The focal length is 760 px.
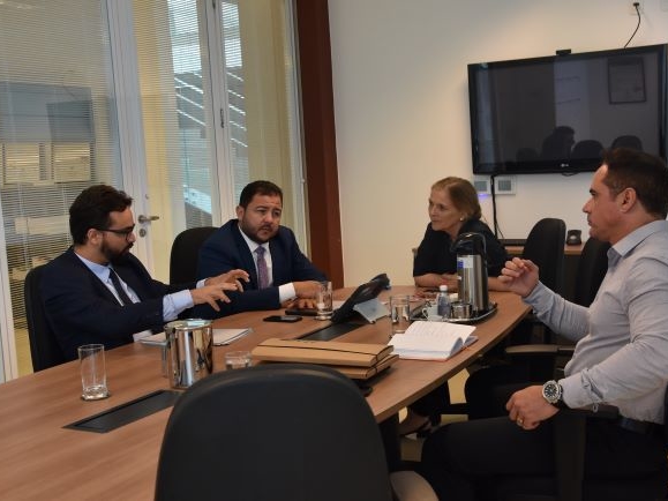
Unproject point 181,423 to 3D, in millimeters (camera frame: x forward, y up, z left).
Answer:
(1131, -257, 227)

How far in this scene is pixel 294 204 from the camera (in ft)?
19.9

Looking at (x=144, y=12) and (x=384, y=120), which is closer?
(x=144, y=12)

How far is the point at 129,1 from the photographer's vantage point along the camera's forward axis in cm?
462

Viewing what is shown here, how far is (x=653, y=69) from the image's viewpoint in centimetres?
476

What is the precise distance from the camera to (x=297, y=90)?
604 cm

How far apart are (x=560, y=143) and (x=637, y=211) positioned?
317cm

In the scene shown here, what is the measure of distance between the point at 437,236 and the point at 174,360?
6.37 ft

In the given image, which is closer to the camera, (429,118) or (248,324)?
(248,324)

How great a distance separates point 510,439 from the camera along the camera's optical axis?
2067mm

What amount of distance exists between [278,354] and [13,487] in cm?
80

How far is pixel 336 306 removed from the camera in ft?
10.3

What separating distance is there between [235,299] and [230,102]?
8.57ft

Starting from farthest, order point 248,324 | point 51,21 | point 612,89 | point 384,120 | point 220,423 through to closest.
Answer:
1. point 384,120
2. point 612,89
3. point 51,21
4. point 248,324
5. point 220,423

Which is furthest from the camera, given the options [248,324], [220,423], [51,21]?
[51,21]

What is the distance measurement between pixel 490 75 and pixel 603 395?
381cm

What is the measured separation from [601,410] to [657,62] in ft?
11.4

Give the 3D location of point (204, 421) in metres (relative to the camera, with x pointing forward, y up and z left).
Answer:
(1.13, -0.26, 0.19)

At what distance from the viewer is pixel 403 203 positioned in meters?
5.84

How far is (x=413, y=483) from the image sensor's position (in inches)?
63.0

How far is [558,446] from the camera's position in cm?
193

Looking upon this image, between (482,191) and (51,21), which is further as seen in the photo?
(482,191)

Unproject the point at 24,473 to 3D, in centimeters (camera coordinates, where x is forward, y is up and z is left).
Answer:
(156, -46, 63)
